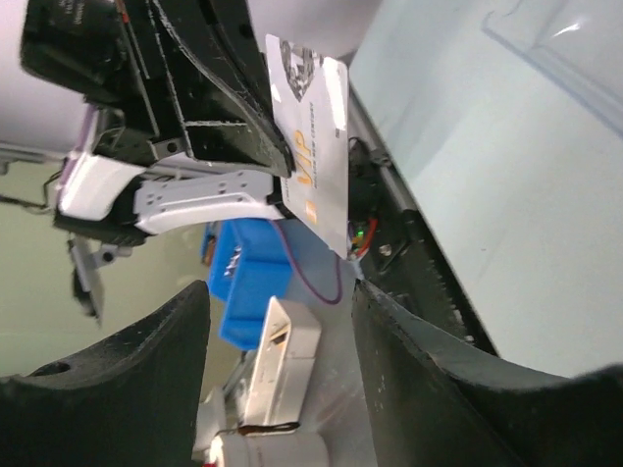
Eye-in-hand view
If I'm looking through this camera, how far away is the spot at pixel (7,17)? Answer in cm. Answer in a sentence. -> The distance from the camera to the spot at pixel (7,17) is 56.0 centimeters.
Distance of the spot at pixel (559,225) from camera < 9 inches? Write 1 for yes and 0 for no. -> 0
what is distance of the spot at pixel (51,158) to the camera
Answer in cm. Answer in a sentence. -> The spot at pixel (51,158) lies at roughly 74.3 centimeters from the camera.
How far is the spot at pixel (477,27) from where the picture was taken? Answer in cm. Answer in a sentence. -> The camera sees the spot at pixel (477,27) at a depth of 45.9 centimeters.
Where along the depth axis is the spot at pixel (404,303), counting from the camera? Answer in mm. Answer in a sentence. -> The camera sees the spot at pixel (404,303) at a depth of 508 millimeters.
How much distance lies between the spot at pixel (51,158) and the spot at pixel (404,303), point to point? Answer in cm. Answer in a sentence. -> The spot at pixel (404,303) lies at a distance from the spot at pixel (51,158) of about 67.2 centimeters.
